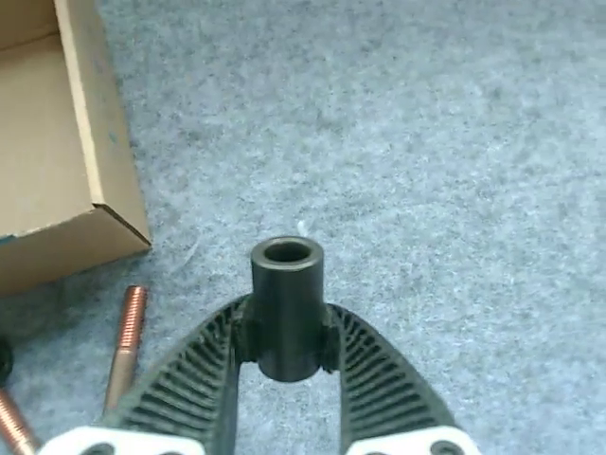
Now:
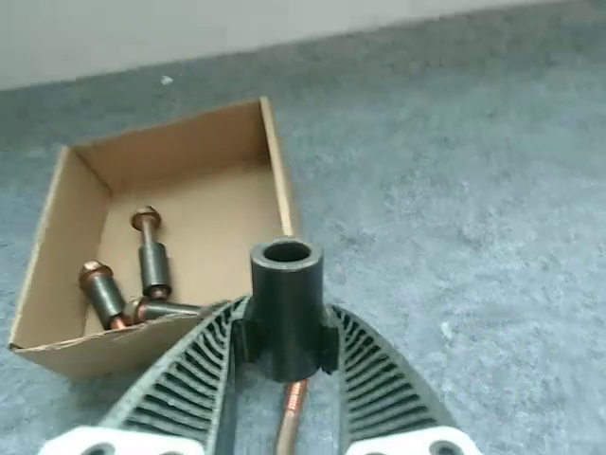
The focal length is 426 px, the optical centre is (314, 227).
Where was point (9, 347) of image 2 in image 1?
out of view
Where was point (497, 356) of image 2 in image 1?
[356, 250]
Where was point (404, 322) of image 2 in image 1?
[257, 226]
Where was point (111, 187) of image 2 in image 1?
out of view
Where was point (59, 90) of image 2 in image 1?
out of view
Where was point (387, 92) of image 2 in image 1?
out of view
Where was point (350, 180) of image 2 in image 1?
[192, 59]
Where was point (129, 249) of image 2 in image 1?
out of view
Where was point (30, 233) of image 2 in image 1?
out of view
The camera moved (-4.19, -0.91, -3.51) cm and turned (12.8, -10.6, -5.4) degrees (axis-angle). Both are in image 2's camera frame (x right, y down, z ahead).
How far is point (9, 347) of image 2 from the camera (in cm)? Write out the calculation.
Same point in image 1: out of view, so can't triangulate
Estimated depth ≈ 21.4 cm
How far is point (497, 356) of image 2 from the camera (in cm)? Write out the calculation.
Same point in image 1: (356, 250)
Lens distortion: small
Corrected for the turn = (356, 250) rotated by (-12.8, 10.6, 5.4) degrees = (434, 359)
Disparity in x = 434 - 497 = -63 px
Pixels from centre = 434 - 314 = 120 px
Depth = (focal length × move right - pixels from centre × move ahead) / disparity = (426 × (-4.19) - 120 × (-3.51)) / (-63) = (-1784.94 - (-421.2)) / (-63) = -1363.74 / (-63) = 21.6 cm
